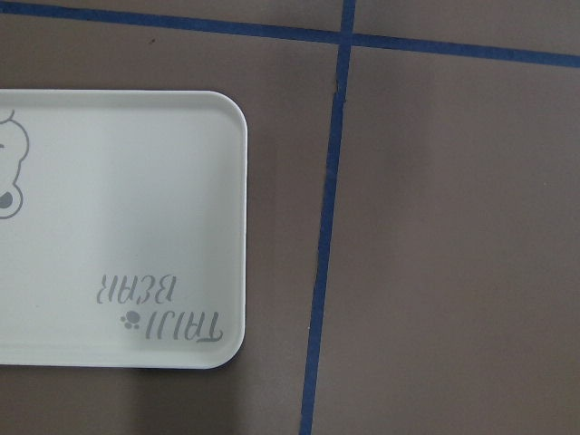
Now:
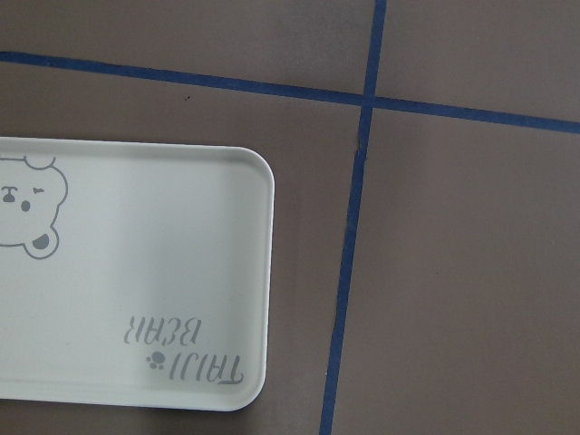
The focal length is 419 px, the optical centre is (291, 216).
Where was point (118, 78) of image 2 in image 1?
[76, 22]
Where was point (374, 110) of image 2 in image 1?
[353, 48]
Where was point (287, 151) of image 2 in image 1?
[261, 96]
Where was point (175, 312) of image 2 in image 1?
[148, 269]
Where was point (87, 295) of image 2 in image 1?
[55, 255]
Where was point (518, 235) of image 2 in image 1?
[508, 177]
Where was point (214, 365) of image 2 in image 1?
[191, 323]
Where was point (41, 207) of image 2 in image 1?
[2, 163]
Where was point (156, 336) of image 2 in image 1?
[129, 295]
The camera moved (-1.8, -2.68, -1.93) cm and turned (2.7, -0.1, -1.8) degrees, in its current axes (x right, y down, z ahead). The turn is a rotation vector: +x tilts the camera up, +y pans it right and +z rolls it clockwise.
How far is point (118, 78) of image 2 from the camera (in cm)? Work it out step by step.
Same point in image 1: (76, 22)
Lens distortion: small
With the camera's turn undone = (76, 22) rotated by (-2.7, 0.1, 1.8) degrees = (87, 39)
Shift in y = 39 - 78 = -39 px
Pixels from centre = 39 - 216 = -177 px
Depth = (focal length * move down - pixels from centre * move ahead) / shift = (419 * (-2.68) - (-177) * (-1.93)) / (-39) = (-1122.92 - 341.61) / (-39) = -1464.53 / (-39) = 37.6 cm
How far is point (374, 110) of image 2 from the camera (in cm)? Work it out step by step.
Same point in image 1: (353, 48)
Lens distortion: small
With the camera's turn undone = (353, 48) rotated by (-2.7, 0.1, 1.8) degrees = (358, 72)
Shift in y = 72 - 110 = -38 px
Pixels from centre = 72 - 216 = -144 px
Depth = (focal length * move down - pixels from centre * move ahead) / shift = (419 * (-2.68) - (-144) * (-1.93)) / (-38) = (-1122.92 - 277.92) / (-38) = -1400.84 / (-38) = 36.9 cm
